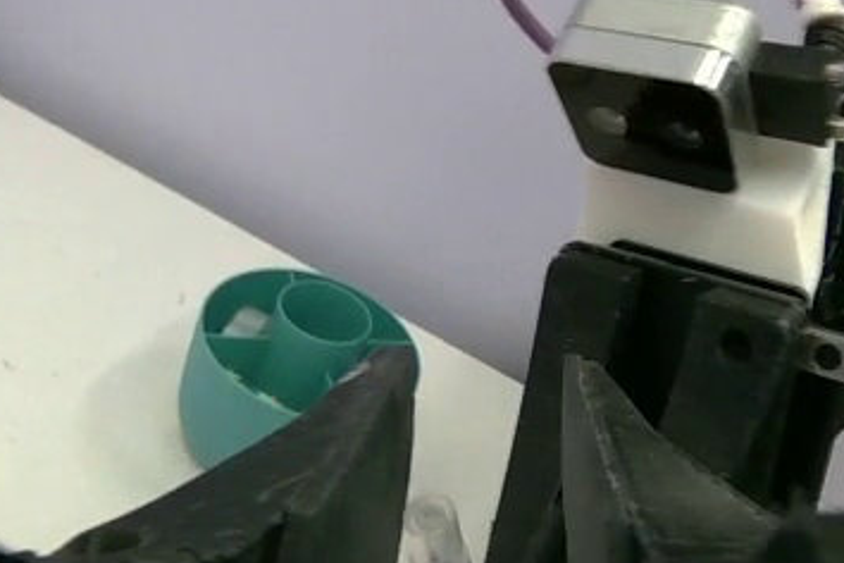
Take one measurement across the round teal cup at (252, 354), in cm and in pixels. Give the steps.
True span ≈ 12.9 cm
Opposite edges: (180, 400), (354, 291)
Apparent span = √((354 − 180)² + (400 − 291)²) = 205 px
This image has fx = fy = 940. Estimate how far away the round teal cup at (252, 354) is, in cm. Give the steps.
Depth = focal length × true span ÷ apparent span = 940 × 12.9 ÷ 205 = 59.2 cm
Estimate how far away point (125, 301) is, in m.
0.701
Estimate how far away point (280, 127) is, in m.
0.838
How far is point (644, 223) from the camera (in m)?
0.225
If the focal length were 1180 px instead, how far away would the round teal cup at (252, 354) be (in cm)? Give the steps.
Depth = focal length × true span ÷ apparent span = 1180 × 12.9 ÷ 205 = 74.3 cm
